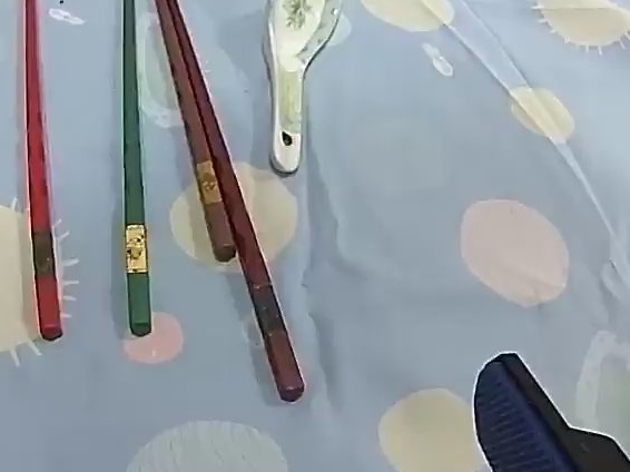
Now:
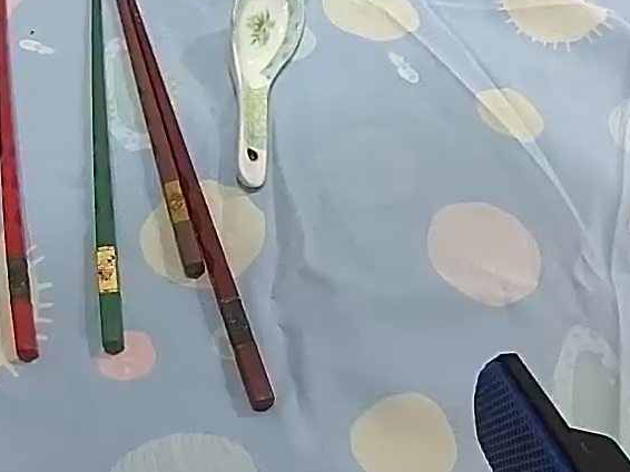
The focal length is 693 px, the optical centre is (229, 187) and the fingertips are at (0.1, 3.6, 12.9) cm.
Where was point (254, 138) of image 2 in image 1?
[289, 122]
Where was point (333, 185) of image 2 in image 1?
[366, 174]
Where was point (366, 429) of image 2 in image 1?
[394, 423]
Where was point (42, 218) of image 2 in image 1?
[69, 192]
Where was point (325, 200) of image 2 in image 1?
[358, 189]
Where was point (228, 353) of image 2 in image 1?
[258, 340]
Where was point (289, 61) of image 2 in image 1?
[325, 46]
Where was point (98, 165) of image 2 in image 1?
[128, 140]
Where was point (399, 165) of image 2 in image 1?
[432, 157]
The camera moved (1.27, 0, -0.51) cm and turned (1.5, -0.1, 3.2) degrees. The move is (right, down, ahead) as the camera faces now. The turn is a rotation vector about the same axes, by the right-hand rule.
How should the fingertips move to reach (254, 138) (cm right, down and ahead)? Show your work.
Match in image 1: (289, 122)
Lens distortion: small
With the camera's turn undone = (289, 122) rotated by (-1.5, 0.1, -3.2) degrees = (287, 137)
Disparity in x = 287 - 254 = 33 px
Pixels from centre = 287 - 229 = 58 px
Depth = (focal length · move right - pixels from centre · move ahead) / disparity = (693 · 1.27 - 58 · (-0.51)) / 33 = (880.11 - (-29.58)) / 33 = 909.69 / 33 = 27.6 cm
Right of the camera = (x - centre x) · depth / focal length = (254 - 229) · 27.6 / 693 = 1.0 cm
Down from the camera = (y - centre y) · depth / focal length = (138 - 187) · 27.6 / 693 = -2.0 cm
Offset = (right, down, depth) - fingertips = (1.0, -2.0, 27.6) - (0.1, 3.6, 12.9) = (0.9, -5.6, 14.7) cm
Is that point where the fingertips would close? no
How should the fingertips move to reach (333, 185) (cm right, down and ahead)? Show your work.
Match in image 1: (366, 174)
Lens distortion: small
With the camera's turn undone = (366, 174) rotated by (-1.5, 0.1, -3.2) degrees = (367, 184)
Disparity in x = 367 - 333 = 34 px
Pixels from centre = 367 - 229 = 138 px
Depth = (focal length · move right - pixels from centre · move ahead) / disparity = (693 · 1.27 - 138 · (-0.51)) / 34 = (880.11 - (-70.38)) / 34 = 950.49 / 34 = 28.0 cm
Right of the camera = (x - centre x) · depth / focal length = (333 - 229) · 28.0 / 693 = 4.2 cm
Down from the camera = (y - centre y) · depth / focal length = (185 - 187) · 28.0 / 693 = -0.1 cm
Offset = (right, down, depth) - fingertips = (4.2, -0.1, 28.0) - (0.1, 3.6, 12.9) = (4.1, -3.7, 15.1) cm
Is that point where the fingertips would close? no
